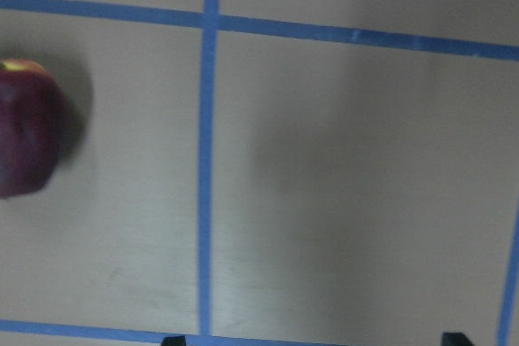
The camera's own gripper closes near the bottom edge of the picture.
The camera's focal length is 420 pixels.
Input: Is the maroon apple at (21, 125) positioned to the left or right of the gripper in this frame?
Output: left
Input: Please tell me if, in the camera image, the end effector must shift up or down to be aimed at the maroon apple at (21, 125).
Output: up
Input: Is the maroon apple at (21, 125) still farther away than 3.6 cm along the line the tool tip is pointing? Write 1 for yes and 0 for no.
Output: 1
